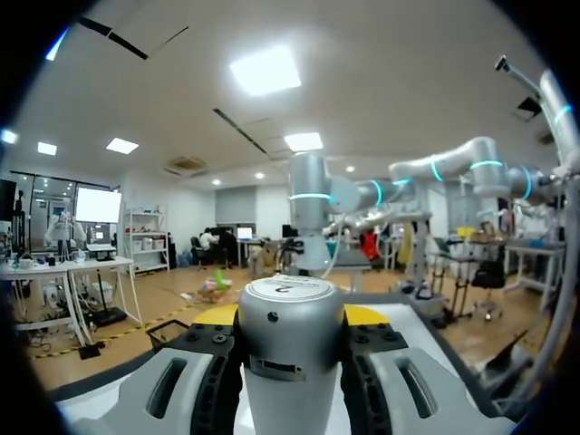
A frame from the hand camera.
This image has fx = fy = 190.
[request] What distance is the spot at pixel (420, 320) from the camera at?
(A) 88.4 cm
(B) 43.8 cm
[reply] (B)
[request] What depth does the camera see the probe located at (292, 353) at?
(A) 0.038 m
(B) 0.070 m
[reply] (B)
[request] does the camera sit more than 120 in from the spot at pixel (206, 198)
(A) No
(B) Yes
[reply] (B)
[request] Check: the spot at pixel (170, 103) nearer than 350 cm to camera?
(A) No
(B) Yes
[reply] (B)
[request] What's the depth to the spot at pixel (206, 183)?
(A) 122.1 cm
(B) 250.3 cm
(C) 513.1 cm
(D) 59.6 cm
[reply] (C)
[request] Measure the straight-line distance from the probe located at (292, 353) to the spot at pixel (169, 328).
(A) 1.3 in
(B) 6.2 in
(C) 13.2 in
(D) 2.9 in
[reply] (C)
